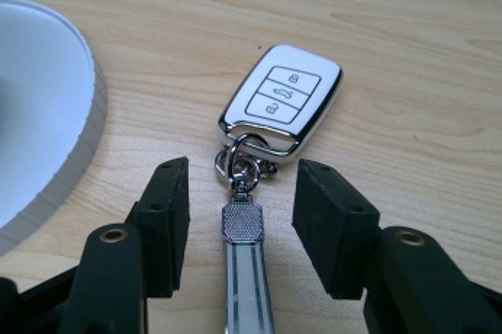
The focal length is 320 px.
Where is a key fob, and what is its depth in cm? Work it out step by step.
Position in the image: (277, 106)
Edges: (244, 81), (317, 126)
Apparent size = √((317 - 244)² + (126 - 81)²) = 86 px
Real size ≈ 3.8 cm
Depth = focal length · real size / apparent size = 320 · 3.8 / 86 = 14.1 cm
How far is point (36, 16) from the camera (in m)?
0.18
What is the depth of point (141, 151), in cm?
15.2
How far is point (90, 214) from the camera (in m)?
0.14
